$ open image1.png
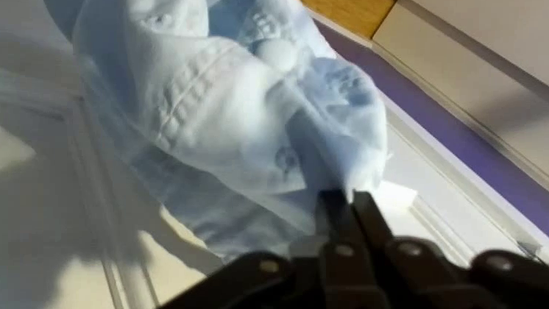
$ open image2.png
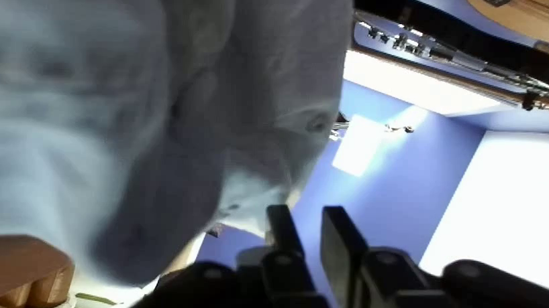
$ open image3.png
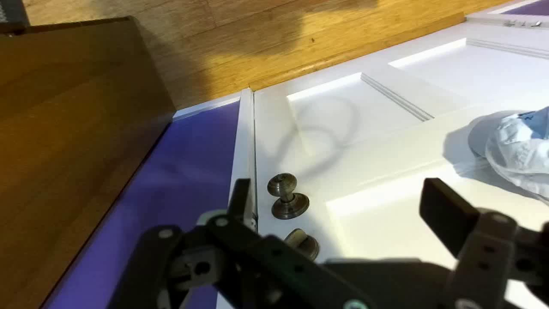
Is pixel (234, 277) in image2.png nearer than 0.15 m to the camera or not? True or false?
true

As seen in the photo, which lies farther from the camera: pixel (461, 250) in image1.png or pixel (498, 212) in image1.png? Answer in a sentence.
The farther one is pixel (498, 212) in image1.png.

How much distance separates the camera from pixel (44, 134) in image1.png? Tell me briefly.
Looks like 0.328 m.

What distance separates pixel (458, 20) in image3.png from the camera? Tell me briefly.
Depth: 1.315 m.

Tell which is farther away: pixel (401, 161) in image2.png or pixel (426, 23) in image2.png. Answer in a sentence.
It's pixel (401, 161) in image2.png.

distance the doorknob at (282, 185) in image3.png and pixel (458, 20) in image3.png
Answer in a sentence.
I'd say 1.254 m.

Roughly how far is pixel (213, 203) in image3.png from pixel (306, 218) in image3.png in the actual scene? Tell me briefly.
~0.217 m

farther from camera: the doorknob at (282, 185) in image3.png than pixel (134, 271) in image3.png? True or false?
true

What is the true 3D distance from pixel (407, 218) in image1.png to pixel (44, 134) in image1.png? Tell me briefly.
Close to 0.361 m.

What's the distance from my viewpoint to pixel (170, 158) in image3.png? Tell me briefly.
0.950 m, roughly.

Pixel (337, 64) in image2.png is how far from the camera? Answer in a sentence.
I'd say 0.166 m.

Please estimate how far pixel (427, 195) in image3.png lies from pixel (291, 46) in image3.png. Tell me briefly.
About 1.254 m, straight-line.

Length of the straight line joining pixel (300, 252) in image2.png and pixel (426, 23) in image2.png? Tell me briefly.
Best guess: 0.754 m.

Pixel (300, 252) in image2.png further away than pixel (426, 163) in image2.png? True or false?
false

